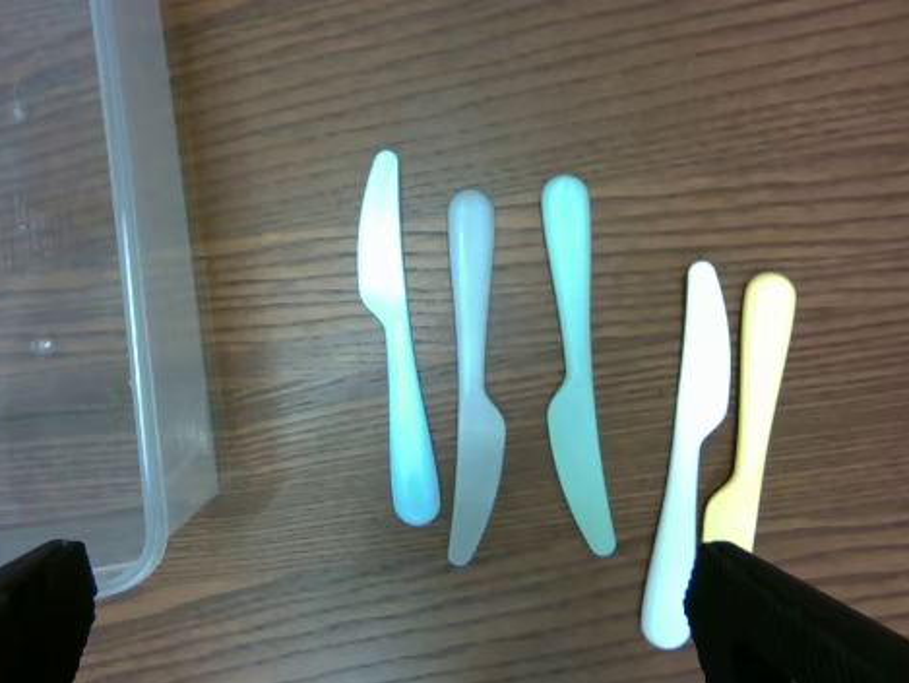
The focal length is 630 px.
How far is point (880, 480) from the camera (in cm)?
28.4
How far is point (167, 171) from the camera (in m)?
0.290
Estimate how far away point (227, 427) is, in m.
0.305
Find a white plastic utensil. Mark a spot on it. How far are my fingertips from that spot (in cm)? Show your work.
Where the fingertips would meet: pixel (379, 577), depth ~ 9.5 cm
White plastic utensil: pixel (706, 332), depth ~ 28.9 cm
Forward = object depth - fingertip depth = 28.9 - 9.5 = 19.4 cm
Right of the fingertips ~ 15.1 cm
Down from the fingertips ~ -4.1 cm
Distance = sqrt(forward**2 + right**2 + down**2) = sqrt(19.4**2 + 15.1**2 + (-4.1)**2) = 24.9 cm
